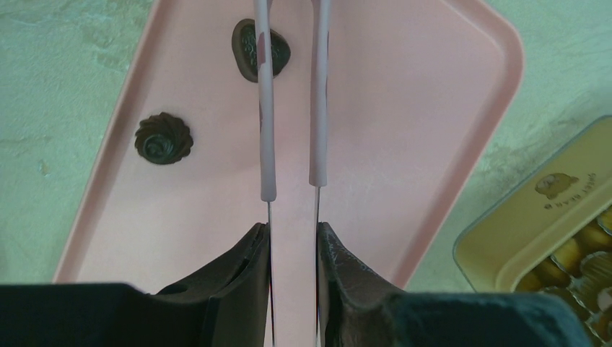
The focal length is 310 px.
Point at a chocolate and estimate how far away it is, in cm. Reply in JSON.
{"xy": [164, 141], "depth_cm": 16.1}
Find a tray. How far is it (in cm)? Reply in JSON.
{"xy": [426, 56], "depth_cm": 20.1}
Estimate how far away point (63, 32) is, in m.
0.153
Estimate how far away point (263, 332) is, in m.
0.119
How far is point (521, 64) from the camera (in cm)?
20.6
